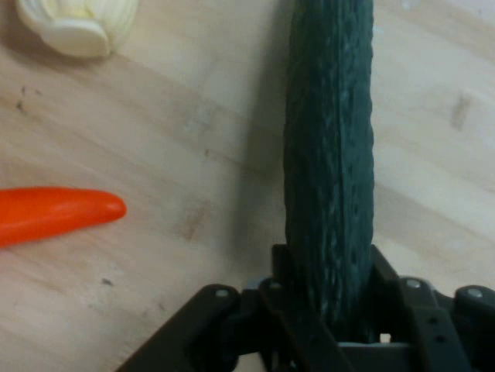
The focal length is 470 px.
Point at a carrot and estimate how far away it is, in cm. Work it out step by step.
Position in the image: (54, 213)
Opposite edges: (54, 188), (64, 233)
Size in the image = √((64 - 54)² + (233 - 188)²) = 46 px
Actual size ≈ 2.1 cm
Depth = focal length × actual size / size in the image = 470 × 2.1 / 46 = 21.5 cm
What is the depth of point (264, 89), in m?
0.246
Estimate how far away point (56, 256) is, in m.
0.218
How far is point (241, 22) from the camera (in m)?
0.251
